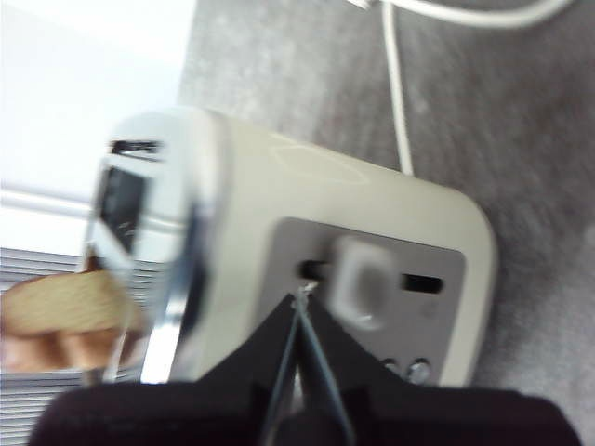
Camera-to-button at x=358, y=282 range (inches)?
5.9

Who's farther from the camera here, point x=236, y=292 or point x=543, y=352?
point x=543, y=352

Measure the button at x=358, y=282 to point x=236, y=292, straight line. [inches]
1.7

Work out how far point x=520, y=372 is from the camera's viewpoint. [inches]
8.6

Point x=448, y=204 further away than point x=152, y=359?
Yep.

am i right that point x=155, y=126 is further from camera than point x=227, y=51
Nope.

